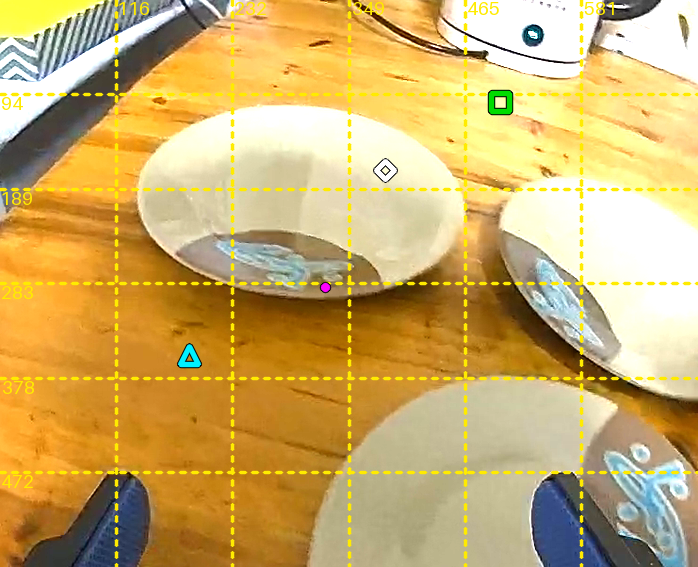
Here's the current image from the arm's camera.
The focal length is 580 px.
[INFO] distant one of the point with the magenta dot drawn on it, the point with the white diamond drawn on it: The point with the white diamond drawn on it
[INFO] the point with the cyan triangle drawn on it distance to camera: 0.211 metres
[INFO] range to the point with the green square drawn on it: 0.409 metres
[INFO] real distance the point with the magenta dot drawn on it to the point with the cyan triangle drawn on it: 0.057 metres
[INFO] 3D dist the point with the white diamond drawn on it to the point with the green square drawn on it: 0.170 metres
